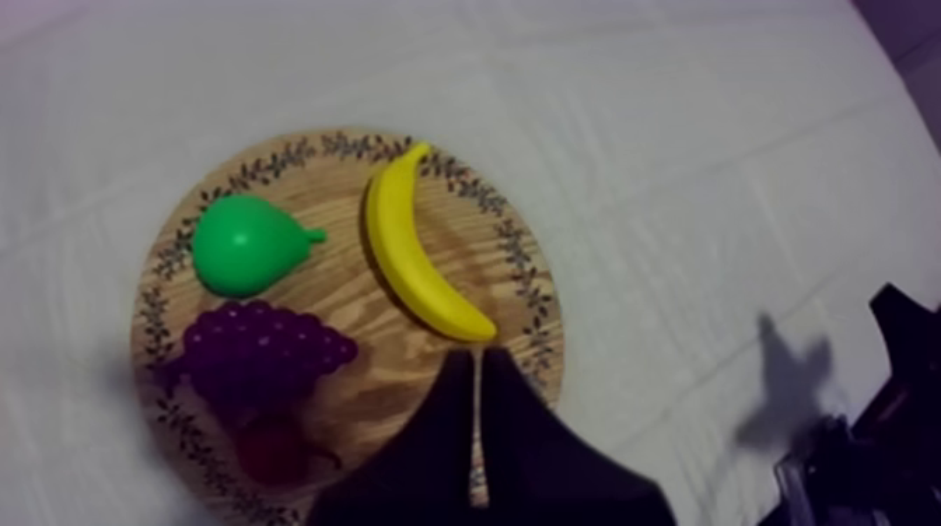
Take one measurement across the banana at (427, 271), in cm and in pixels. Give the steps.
Physical size ≈ 13.6 cm
Opposite edges: (388, 165), (452, 338)
Size in pixels = √((452 − 388)² + (338 − 165)²) = 184 px
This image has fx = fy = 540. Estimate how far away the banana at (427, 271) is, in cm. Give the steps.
Depth = focal length × physical size / size in pixels = 540 × 13.6 / 184 = 39.9 cm
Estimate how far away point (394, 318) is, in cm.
40.3
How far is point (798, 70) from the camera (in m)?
0.63
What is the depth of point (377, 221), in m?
0.38
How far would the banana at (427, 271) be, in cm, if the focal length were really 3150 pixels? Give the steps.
Depth = focal length × physical size / size in pixels = 3150 × 13.6 / 184 = 232.8 cm
